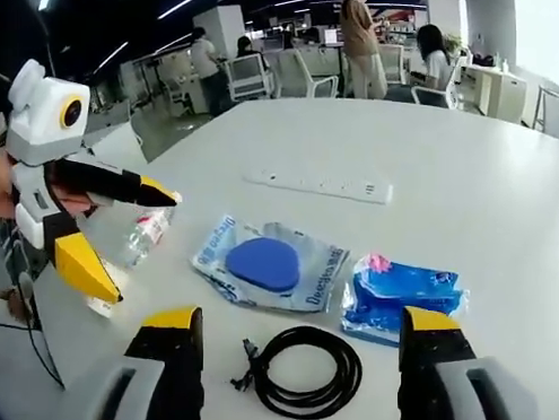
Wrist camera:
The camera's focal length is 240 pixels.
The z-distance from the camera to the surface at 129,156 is 1.76 m.
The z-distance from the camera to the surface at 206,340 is 0.25 m.
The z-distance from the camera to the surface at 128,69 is 3.74 m.
